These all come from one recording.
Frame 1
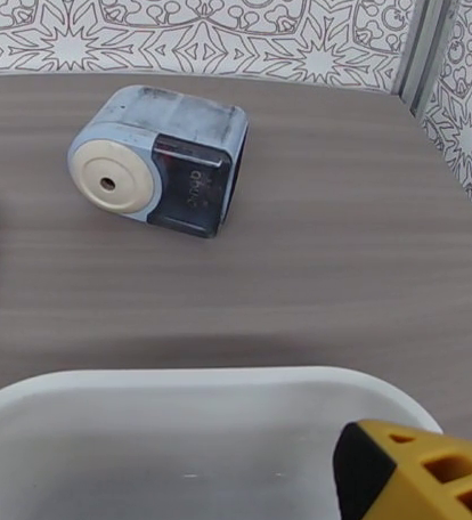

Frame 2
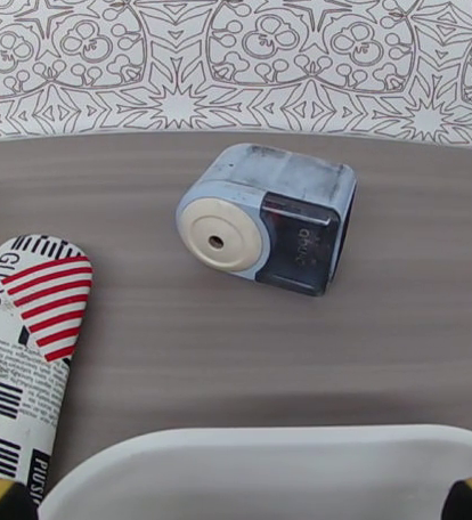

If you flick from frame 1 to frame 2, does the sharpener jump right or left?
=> right
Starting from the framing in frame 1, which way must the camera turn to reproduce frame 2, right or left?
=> left
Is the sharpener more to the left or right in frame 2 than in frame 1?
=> right
